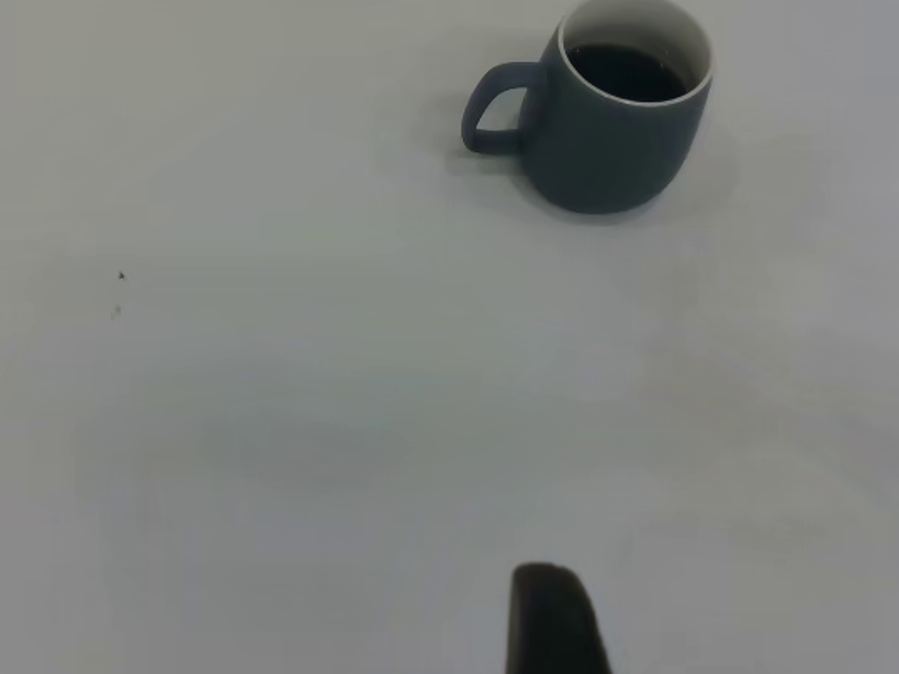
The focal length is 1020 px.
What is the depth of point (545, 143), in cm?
54.6
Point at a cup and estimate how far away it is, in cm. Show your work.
Location: (604, 146)
Endpoints: (541, 57), (686, 150)
Size in pixels = sqrt((686 - 541)**2 + (150 - 57)**2) = 172 px
True size ~ 9.1 cm
Distance from the camera = focal length * true size / size in pixels = 1020 * 9.1 / 172 = 54.0 cm
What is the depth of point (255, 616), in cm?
47.0
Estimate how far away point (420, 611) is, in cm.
47.7
